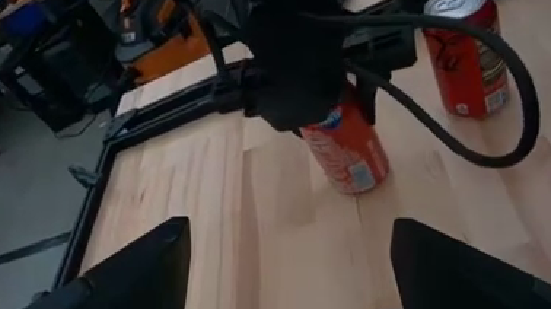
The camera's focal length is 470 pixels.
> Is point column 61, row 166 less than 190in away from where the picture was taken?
Yes
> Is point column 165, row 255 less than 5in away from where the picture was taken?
Yes
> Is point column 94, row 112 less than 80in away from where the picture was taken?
No
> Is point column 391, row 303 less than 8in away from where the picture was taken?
No
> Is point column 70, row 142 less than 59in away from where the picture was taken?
No
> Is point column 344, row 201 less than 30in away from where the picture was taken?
Yes
